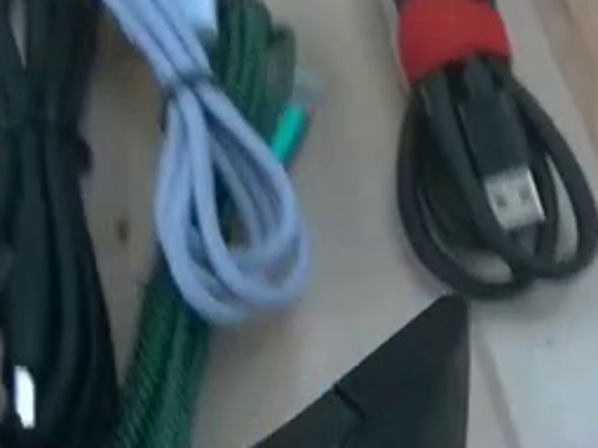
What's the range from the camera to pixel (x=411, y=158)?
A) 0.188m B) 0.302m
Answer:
A)
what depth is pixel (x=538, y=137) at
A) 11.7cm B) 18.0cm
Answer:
B)
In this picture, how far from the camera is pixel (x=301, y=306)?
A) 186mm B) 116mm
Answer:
A)
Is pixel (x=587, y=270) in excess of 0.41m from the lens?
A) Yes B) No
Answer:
B)
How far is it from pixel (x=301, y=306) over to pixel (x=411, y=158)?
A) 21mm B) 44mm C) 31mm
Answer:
B)
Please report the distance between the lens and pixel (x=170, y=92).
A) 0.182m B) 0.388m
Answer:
A)
